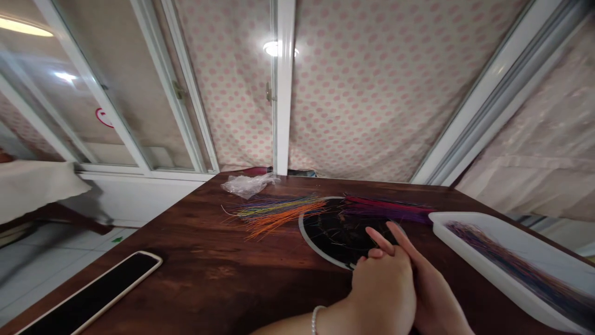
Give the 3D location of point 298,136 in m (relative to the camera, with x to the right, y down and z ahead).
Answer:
(0.017, -0.204, 0.749)

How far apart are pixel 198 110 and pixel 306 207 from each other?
2.403 feet

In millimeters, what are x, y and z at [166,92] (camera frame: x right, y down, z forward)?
(-521, -402, 593)

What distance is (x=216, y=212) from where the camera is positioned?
46.6 centimetres

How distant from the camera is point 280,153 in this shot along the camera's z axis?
69.5cm

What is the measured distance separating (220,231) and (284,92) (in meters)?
0.65

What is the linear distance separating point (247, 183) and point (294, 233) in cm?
31.1

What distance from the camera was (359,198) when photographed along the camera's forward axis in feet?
1.75

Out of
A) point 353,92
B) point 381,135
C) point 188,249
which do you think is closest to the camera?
point 188,249

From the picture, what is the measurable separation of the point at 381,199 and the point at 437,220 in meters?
0.15

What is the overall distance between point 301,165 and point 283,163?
132 mm

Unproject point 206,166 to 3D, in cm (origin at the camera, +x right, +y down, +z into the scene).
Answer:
(-51.0, -0.2, 84.4)

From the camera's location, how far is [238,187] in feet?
1.86

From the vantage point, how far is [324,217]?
475 mm

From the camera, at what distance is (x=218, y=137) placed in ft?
2.43

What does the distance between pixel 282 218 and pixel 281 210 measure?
0.03 m

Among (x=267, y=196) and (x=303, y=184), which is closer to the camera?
(x=267, y=196)

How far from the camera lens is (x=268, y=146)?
0.74 m

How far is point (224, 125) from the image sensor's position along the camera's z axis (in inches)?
26.88

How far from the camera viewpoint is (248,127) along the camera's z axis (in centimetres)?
69.0

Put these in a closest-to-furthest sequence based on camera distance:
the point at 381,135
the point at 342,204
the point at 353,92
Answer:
the point at 342,204 < the point at 353,92 < the point at 381,135

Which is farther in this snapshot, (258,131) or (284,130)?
(258,131)

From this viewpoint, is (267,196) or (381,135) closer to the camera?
(267,196)
